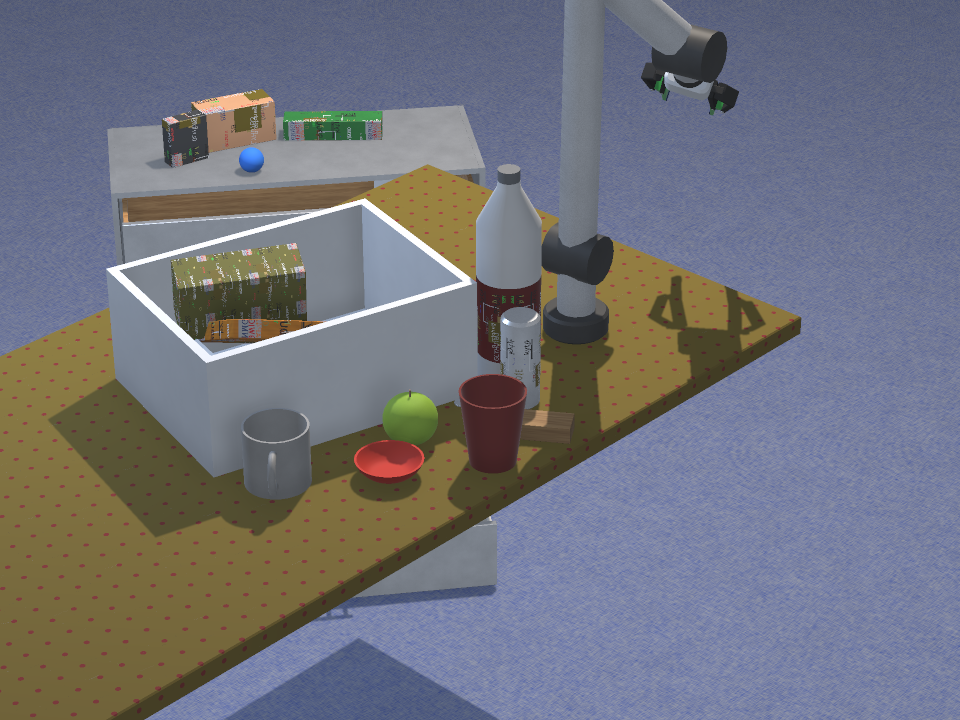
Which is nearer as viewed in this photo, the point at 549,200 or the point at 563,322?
the point at 563,322

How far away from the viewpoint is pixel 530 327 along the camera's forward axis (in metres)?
3.310

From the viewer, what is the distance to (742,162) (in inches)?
236.60

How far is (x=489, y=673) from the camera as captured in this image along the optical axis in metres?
4.261

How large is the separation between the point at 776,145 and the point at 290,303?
9.660 ft

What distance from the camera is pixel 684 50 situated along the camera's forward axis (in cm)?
334.1

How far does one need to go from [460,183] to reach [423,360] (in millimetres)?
704

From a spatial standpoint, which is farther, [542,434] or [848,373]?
[848,373]

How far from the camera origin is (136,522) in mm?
3142

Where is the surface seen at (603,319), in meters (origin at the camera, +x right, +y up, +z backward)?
(0.174, 0.057, -3.529)

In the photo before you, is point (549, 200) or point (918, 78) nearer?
point (549, 200)

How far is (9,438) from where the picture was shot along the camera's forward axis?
10.884 ft

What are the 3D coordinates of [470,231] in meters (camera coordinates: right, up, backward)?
(-0.015, 0.196, -3.836)

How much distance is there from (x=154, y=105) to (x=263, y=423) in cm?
321.9

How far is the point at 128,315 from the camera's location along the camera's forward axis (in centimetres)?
334.2

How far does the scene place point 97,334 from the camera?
3.561 meters

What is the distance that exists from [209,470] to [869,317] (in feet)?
7.942
